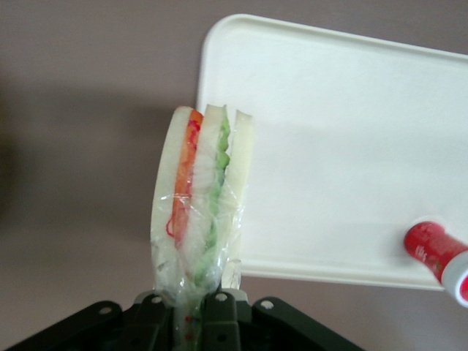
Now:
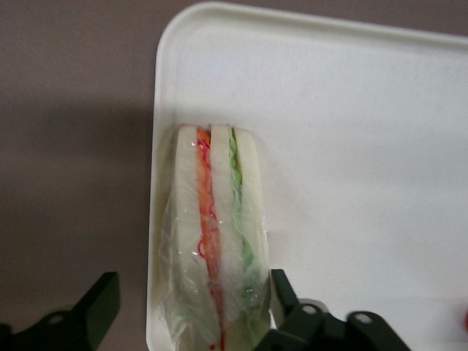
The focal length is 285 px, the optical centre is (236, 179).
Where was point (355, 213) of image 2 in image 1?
[331, 163]
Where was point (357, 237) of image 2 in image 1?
[332, 180]
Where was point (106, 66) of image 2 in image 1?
[167, 56]
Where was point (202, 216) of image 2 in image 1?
moved
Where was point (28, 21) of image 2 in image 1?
[118, 25]
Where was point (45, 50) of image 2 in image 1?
[127, 44]
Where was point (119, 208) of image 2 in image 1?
hidden
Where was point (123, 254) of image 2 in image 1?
hidden
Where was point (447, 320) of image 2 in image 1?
[391, 241]
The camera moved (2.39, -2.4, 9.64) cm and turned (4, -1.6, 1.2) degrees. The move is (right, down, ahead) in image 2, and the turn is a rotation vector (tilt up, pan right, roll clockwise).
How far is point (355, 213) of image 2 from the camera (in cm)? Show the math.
Same point in image 1: (331, 163)
Lens distortion: small
Corrected for the turn = (331, 163) rotated by (-4, 1.6, -1.2) degrees = (340, 181)
Shift in y = 181 - 213 = -32 px
Pixels from centre = 181 - 179 = 2 px
Depth = (focal length · move down - pixels from centre · move ahead) / shift = (285 · (-2.4) - 2 · 9.64) / (-32) = (-684 - 19.28) / (-32) = -703.28 / (-32) = 22.0 cm
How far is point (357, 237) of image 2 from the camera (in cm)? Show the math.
Same point in image 1: (332, 180)
Lens distortion: small
Corrected for the turn = (332, 180) rotated by (-4, 1.6, -1.2) degrees = (341, 198)
Shift in y = 198 - 237 = -39 px
Pixels from centre = 198 - 179 = 19 px
Depth = (focal length · move down - pixels from centre · move ahead) / shift = (285 · (-2.4) - 19 · 9.64) / (-39) = (-684 - 183.16) / (-39) = -867.16 / (-39) = 22.2 cm
